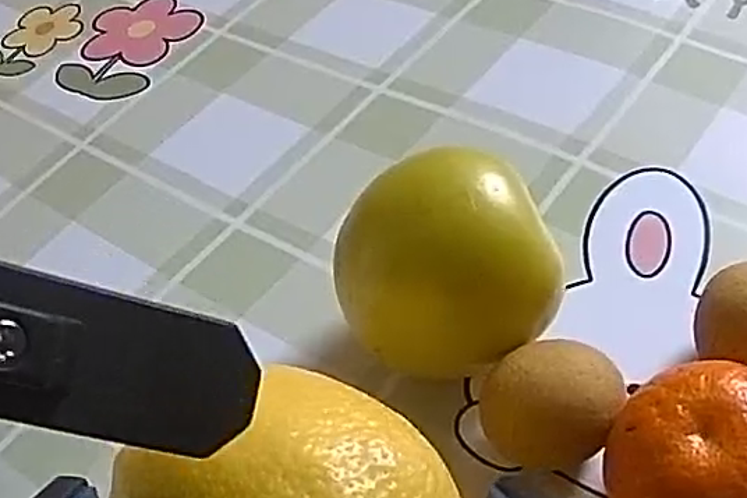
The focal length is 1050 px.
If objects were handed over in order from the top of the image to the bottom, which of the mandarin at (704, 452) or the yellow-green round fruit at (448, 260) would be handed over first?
the yellow-green round fruit

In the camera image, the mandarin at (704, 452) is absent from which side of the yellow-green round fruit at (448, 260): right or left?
left

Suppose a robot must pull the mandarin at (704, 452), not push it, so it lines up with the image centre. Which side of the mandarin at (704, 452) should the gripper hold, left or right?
left

